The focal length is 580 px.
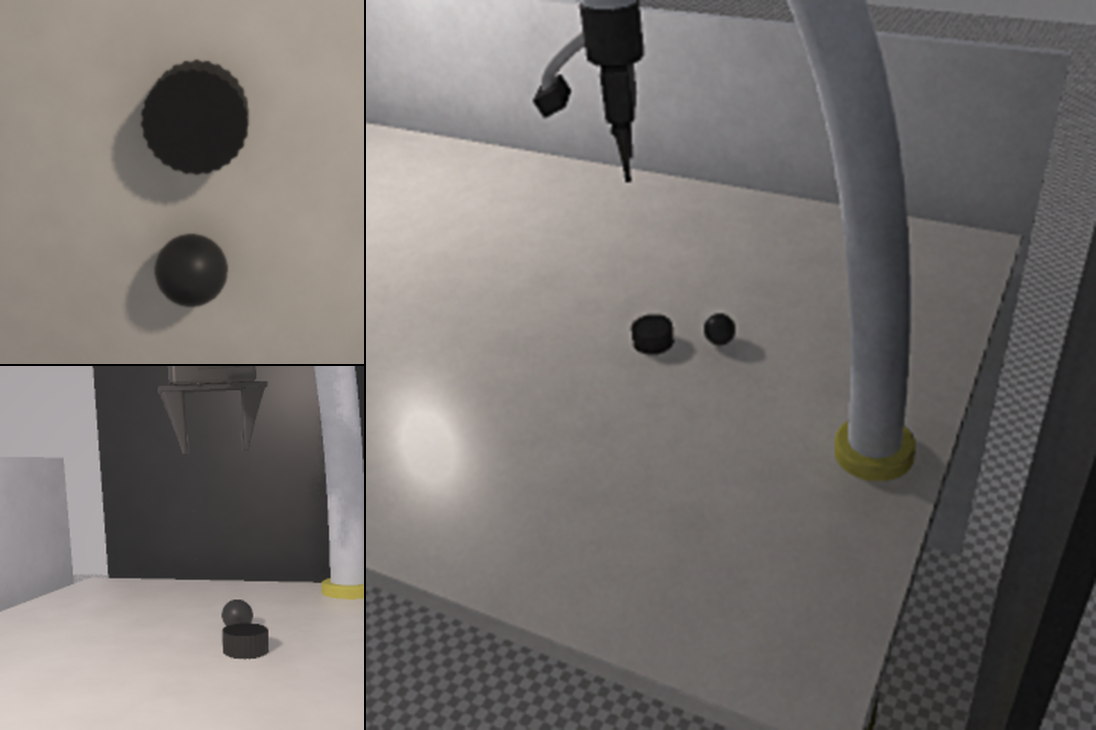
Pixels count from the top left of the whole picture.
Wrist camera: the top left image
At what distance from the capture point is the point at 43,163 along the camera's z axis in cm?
34.6

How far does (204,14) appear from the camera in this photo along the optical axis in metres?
0.307

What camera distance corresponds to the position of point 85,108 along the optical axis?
13.05 inches

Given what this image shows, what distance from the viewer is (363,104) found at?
0.314m

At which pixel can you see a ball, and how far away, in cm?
[191,269], 31.7 cm

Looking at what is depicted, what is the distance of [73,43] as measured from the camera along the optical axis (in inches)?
12.57

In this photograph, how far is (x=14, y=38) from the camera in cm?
32.2

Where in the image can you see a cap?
(196, 118)
